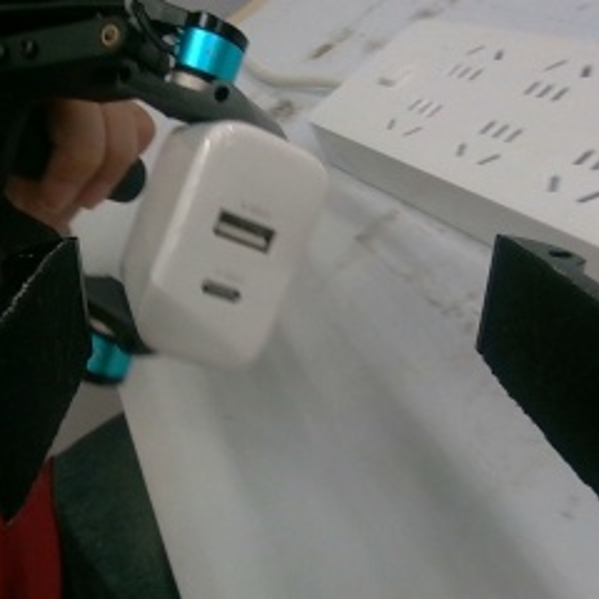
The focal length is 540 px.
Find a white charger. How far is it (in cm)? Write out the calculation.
Location: (235, 185)
Opposite edges: (173, 356), (258, 132)
Size in the image = sqrt((258 - 173)^2 + (356 - 132)^2) = 240 px
Physical size ≈ 5.9 cm
Distance = focal length * physical size / size in the image = 540 * 5.9 / 240 = 13.3 cm
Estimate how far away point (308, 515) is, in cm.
19.0
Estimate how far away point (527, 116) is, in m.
0.209
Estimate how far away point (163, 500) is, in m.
0.224
